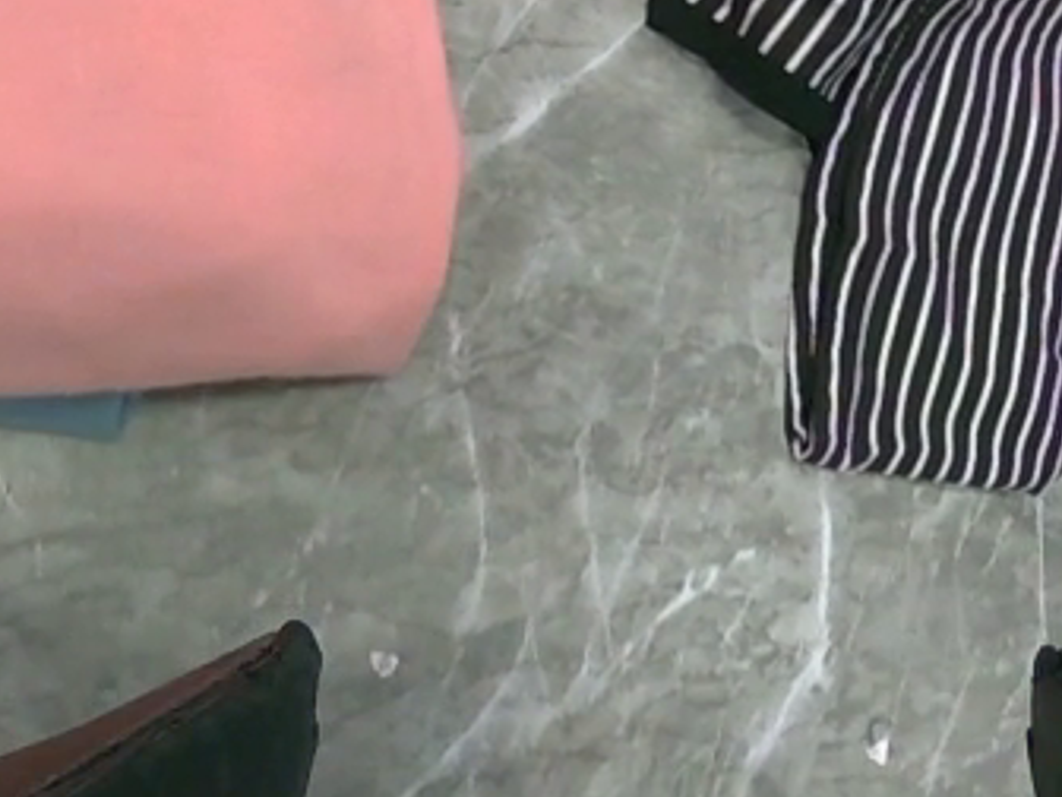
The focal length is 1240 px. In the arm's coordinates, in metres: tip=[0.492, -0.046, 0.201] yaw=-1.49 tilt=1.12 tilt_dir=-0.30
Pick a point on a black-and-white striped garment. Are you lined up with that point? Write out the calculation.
Black-and-white striped garment: at (1044, 172)
Spot straight below the gripper: (238, 653)
Offset right in the image ≈ 0.250 m
Offset up in the image ≈ 0.168 m
Image right, in the arm's axes = (cos(yaw), sin(yaw)) = (cos(-1.49), sin(-1.49)) = (0.081, -0.997)
Image up, in the arm's axes = (-sin(yaw), cos(yaw)) = (0.997, 0.081)
Move = offset right · image right + offset up · image up = 0.250 · (0.081, -0.997) + 0.168 · (0.997, 0.081) = (0.188, -0.236) m
Goal = tip + move = (0.492, -0.046) + (0.188, -0.236) = (0.680, -0.282) m
Distance to move = √(0.188² + (-0.236)²) = 0.302 m
Lined up (within 0.02 m)? 0.302 ≥ 0.02, so no
